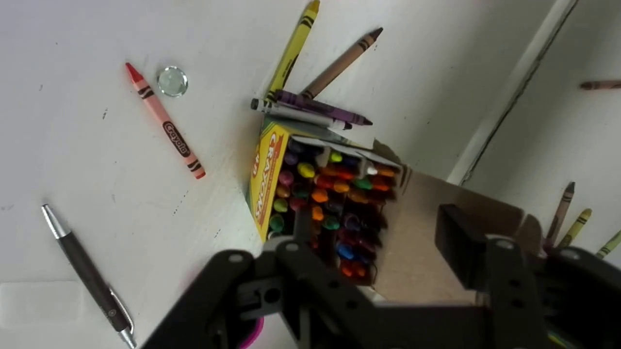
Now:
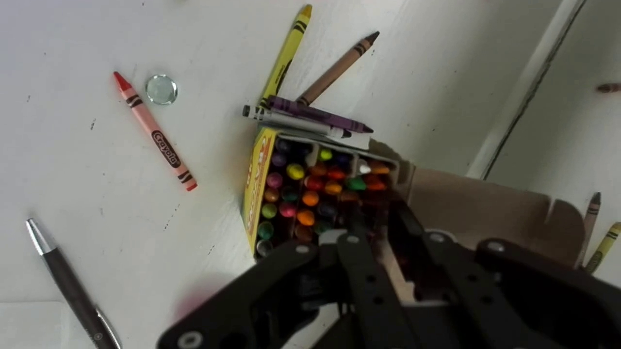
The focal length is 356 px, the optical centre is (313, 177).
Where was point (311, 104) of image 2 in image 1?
[315, 98]
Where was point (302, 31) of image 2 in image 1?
[309, 26]
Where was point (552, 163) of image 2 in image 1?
[534, 154]
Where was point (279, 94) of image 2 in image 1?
[285, 87]
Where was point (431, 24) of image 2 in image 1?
[431, 22]
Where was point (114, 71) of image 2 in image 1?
[126, 63]
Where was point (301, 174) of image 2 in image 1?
[311, 173]
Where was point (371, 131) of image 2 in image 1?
[371, 123]
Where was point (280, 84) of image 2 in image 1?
[286, 77]
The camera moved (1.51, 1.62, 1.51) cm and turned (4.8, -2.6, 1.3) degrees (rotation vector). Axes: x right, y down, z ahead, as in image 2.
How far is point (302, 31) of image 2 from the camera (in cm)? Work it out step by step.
Same point in image 1: (309, 26)
Lens distortion: small
Corrected for the turn = (309, 26) rotated by (-4.8, 2.6, -1.3) degrees = (322, 60)
Parallax in y = 60 - 31 = 29 px
Pixels from centre = 60 - 177 = -117 px
Depth = (focal length · move down - pixels from centre · move ahead) / parallax = (356 · 1.62 - (-117) · 1.51) / 29 = (576.72 - (-176.67)) / 29 = 753.39 / 29 = 26.0 cm
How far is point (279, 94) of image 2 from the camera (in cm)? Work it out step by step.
Same point in image 1: (285, 87)
Lens distortion: small
Corrected for the turn = (285, 87) rotated by (-4.8, 2.6, -1.3) degrees = (300, 119)
Parallax in y = 119 - 94 = 25 px
Pixels from centre = 119 - 177 = -58 px
Depth = (focal length · move down - pixels from centre · move ahead) / parallax = (356 · 1.62 - (-58) · 1.51) / 25 = (576.72 - (-87.58)) / 25 = 664.3 / 25 = 26.6 cm
